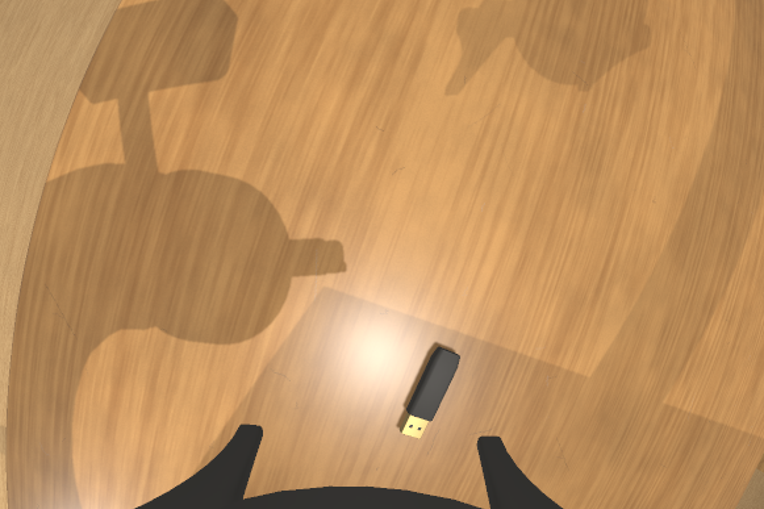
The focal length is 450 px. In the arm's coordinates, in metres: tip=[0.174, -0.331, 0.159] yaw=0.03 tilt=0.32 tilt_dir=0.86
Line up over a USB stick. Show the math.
USB stick: pixel (430, 391)
Spot straight below the gripper: (328, 340)
Error right in the image ≈ 0.053 m
Error up in the image ≈ -0.026 m
Image right, in the arm's axes = (cos(yaw), sin(yaw)) = (cos(0.03), sin(0.03)) = (1.000, 0.030)
Image up, in the arm's axes = (-sin(yaw), cos(yaw)) = (-0.030, 1.000)
Move = error right × image right + error up × image up = 0.053 × (1.000, 0.030) + (-0.026) × (-0.030, 1.000) = (0.054, -0.024) m
Goal = tip + move = (0.174, -0.331) + (0.054, -0.024) = (0.228, -0.355) m
Distance to move = √(0.054² + (-0.024)²) = 0.059 m
Lined up to begin with (within 0.02 m)? 0.059 ≥ 0.02, so no
